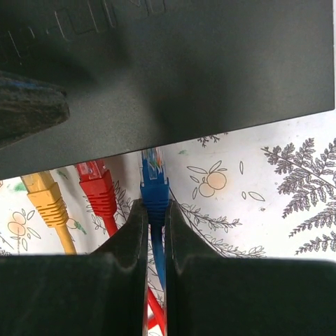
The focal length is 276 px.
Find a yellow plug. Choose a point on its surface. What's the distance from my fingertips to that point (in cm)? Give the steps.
Where the fingertips would meet: pixel (158, 206), depth ≈ 14.9 cm
Yellow plug: pixel (45, 196), depth ≈ 13.4 cm
Forward = object depth − fingertip depth = 13.4 − 14.9 = -1.5 cm
Right of the fingertips ≈ -5.5 cm
Down from the fingertips ≈ -0.7 cm
Straight-line distance = √(forward² + right² + down²) = √((-1.5)² + (-5.5)² + (-0.7)²) = 5.7 cm
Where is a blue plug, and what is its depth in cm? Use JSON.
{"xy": [155, 189], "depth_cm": 12.5}
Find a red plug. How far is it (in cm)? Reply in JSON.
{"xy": [99, 191], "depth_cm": 13.1}
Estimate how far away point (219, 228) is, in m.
0.152
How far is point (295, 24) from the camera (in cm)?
8.4
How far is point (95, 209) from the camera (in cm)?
13.7
